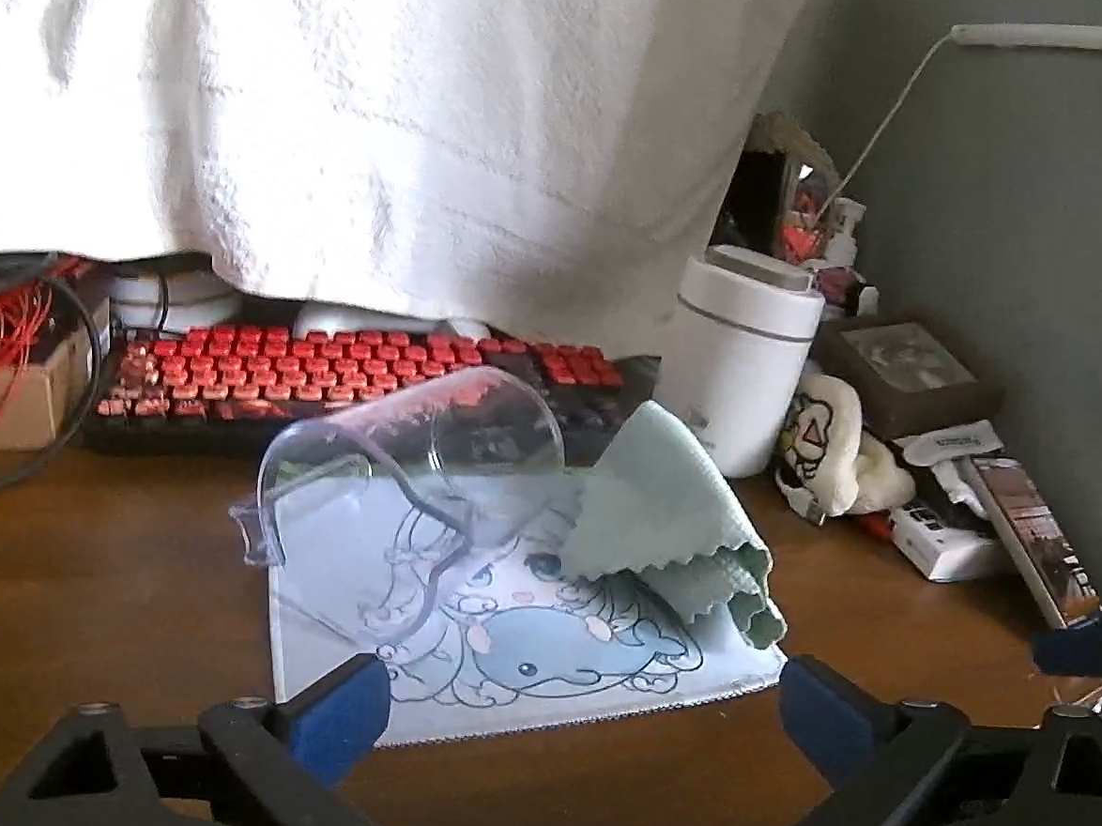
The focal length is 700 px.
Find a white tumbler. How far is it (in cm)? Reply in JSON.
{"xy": [747, 313], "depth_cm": 39.1}
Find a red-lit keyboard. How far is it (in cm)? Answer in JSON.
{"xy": [221, 390], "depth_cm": 34.8}
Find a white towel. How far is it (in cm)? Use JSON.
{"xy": [419, 80], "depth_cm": 38.5}
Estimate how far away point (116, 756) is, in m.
0.070
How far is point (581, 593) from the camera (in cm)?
30.8
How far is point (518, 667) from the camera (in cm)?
26.0
